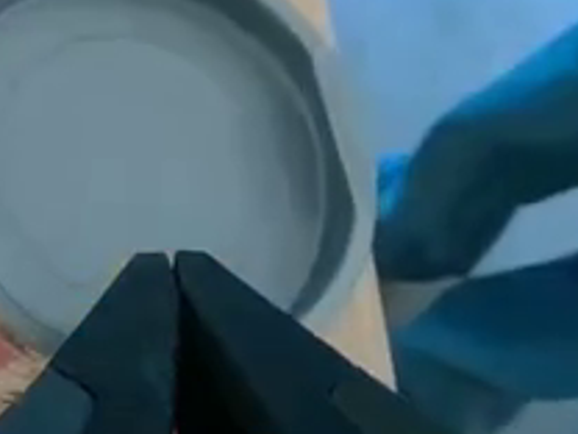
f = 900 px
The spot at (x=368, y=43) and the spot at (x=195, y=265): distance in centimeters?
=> about 130.5 centimetres
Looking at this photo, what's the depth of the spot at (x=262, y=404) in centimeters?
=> about 7.1 centimetres
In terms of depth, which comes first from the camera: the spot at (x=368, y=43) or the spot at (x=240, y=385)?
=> the spot at (x=240, y=385)
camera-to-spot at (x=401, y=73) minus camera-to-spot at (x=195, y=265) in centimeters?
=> about 128.1 centimetres
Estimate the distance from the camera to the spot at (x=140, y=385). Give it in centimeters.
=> about 7.1 centimetres
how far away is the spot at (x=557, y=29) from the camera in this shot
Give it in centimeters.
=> about 156.0 centimetres
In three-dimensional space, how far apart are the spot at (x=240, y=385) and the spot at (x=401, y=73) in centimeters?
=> about 133.7 centimetres
